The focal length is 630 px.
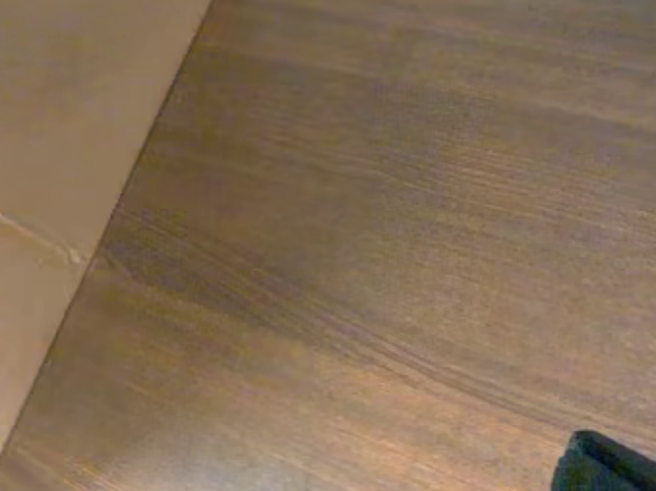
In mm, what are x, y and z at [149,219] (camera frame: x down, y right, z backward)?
(-28, -191, -654)

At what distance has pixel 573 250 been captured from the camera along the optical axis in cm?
54.8

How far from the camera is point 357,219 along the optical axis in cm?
60.1

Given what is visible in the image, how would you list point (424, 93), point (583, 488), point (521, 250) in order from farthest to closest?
1. point (424, 93)
2. point (521, 250)
3. point (583, 488)

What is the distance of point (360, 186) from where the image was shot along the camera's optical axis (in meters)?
0.611

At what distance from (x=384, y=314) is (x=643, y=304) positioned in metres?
0.202

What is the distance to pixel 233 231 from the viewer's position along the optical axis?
62.6 cm

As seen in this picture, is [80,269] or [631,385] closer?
[631,385]

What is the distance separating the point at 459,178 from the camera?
59.2 centimetres

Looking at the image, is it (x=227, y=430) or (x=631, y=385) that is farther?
(x=227, y=430)

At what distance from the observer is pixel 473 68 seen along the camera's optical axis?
2.055 ft

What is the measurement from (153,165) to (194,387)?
251 millimetres

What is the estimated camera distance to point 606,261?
540 mm

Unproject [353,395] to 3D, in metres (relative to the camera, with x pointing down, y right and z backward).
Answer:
(0.129, 0.020, -0.547)

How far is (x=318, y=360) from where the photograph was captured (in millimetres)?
564

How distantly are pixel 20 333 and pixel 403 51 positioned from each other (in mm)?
478

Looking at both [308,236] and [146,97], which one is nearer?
[308,236]

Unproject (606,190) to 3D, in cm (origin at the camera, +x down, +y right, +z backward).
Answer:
(-4.6, 23.2, -56.0)

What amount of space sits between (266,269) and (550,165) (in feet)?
0.891

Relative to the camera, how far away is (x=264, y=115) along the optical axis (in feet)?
2.176

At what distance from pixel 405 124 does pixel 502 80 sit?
9.7 centimetres

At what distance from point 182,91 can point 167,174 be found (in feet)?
0.340

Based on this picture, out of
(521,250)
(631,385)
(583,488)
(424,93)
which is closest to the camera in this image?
(583,488)
